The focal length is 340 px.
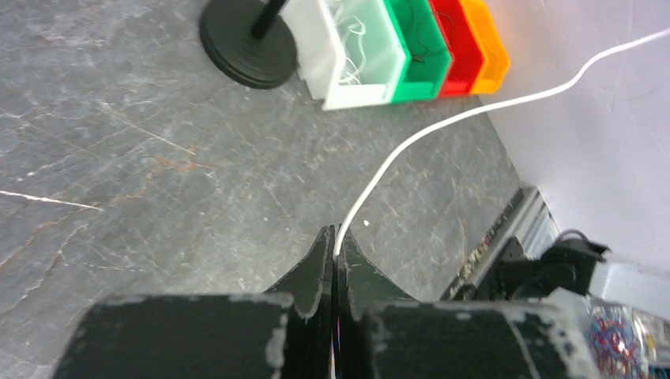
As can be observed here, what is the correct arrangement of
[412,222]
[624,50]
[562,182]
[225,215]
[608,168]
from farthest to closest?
[562,182], [608,168], [624,50], [412,222], [225,215]

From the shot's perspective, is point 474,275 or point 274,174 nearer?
point 274,174

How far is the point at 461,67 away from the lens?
0.627 metres

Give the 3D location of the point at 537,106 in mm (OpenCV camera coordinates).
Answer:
(414, -174, 709)

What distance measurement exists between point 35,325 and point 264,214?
0.614 ft

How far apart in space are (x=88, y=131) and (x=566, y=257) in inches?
22.83

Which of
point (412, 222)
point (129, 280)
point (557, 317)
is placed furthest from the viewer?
point (412, 222)

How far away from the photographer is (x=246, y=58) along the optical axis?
36.5 cm

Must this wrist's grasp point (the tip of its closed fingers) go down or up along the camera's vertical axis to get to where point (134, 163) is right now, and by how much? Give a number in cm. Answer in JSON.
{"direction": "up", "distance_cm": 4.2}

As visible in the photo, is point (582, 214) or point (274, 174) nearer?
point (274, 174)

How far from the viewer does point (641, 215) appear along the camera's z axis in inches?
26.51

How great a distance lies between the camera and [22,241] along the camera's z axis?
0.757ft

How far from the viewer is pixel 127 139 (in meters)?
0.288

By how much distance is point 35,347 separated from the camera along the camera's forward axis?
22.1 cm

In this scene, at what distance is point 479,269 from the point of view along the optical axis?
55.8 centimetres

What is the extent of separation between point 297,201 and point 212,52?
0.179 metres

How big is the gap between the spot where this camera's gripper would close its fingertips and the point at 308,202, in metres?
0.237

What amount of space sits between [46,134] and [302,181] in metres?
0.225

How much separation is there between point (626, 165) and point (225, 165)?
2.437ft

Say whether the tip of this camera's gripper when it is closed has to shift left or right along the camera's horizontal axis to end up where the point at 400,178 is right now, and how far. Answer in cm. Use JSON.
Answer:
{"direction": "right", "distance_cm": 8.9}

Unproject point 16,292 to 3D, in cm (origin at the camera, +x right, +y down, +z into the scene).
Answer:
(-21.3, 6.8, 22.2)

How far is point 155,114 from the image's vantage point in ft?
1.007

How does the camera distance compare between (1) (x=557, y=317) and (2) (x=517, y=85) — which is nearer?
(1) (x=557, y=317)

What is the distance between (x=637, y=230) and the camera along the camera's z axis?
27.09 inches

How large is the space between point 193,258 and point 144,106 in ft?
0.472

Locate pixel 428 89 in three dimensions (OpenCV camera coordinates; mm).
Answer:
(139, -158, 534)

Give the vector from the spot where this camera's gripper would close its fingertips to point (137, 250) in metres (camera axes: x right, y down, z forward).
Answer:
(-0.160, 0.029, 0.120)
